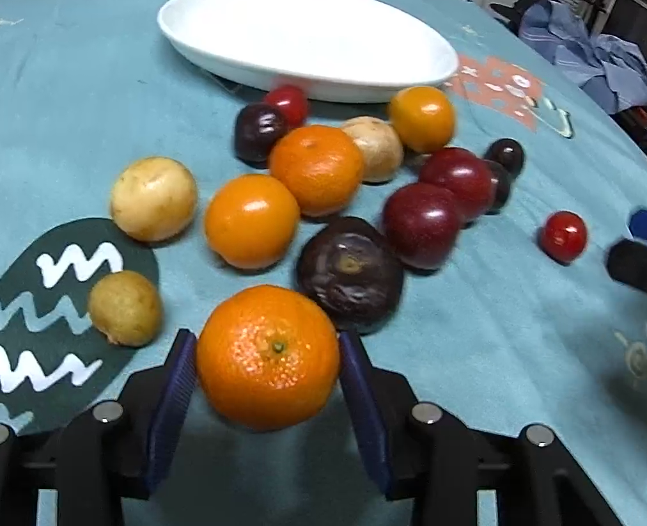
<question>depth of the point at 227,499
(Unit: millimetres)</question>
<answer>Somewhere near 107 millimetres.</answer>
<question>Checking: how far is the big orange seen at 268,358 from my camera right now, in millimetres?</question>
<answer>Estimated at 104 millimetres.</answer>
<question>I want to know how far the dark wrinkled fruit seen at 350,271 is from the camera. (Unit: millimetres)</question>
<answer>Maybe 151 millimetres.</answer>
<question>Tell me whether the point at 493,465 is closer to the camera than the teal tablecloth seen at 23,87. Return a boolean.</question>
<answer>True</answer>
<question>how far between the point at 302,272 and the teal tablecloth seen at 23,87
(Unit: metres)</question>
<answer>Around 0.256 metres, point to point.</answer>
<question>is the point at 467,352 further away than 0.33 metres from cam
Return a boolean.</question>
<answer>False</answer>
